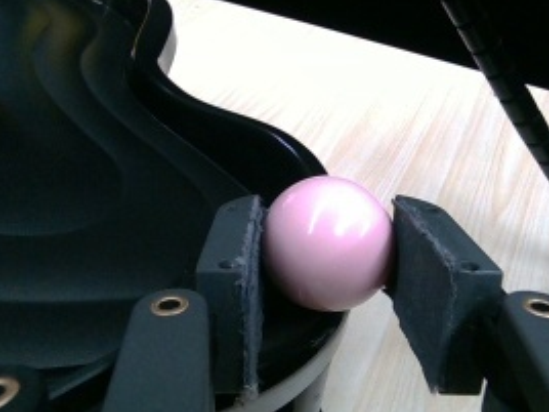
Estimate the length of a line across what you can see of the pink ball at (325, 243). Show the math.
Physical span: about 2.7 cm
Edges: (265, 243), (392, 243)
Span in the image = 392 - 265 = 127 px
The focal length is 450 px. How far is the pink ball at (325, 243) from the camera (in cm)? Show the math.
Distance from the camera = focal length * physical span / span in the image = 450 * 2.7 / 127 = 9.6 cm
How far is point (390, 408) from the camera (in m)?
0.207
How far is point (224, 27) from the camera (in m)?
0.476
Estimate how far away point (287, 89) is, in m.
0.396
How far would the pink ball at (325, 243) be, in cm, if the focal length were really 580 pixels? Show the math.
Distance from the camera = focal length * physical span / span in the image = 580 * 2.7 / 127 = 12.3 cm
